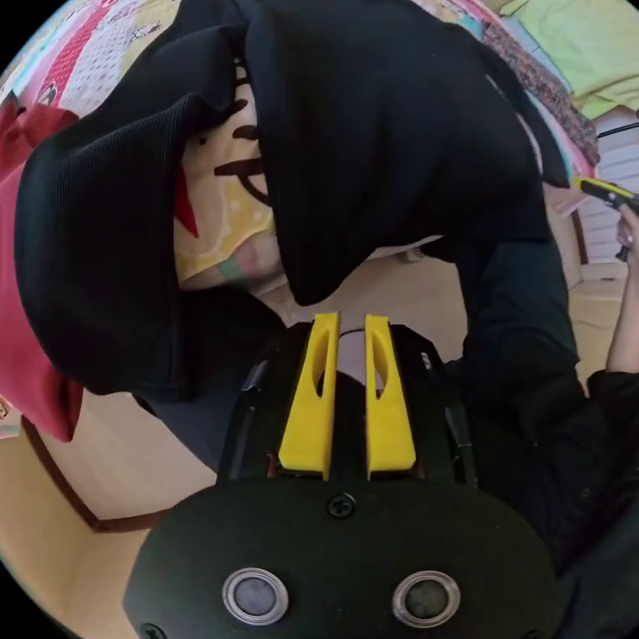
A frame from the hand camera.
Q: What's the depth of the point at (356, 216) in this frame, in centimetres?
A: ~22.2cm
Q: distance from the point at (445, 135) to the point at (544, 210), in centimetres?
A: ~25.0cm
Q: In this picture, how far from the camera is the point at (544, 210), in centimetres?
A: ~26.3cm
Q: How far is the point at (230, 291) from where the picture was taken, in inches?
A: ~10.3in
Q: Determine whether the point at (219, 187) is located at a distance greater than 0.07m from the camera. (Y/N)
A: Y
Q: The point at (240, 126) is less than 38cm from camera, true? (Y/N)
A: Y
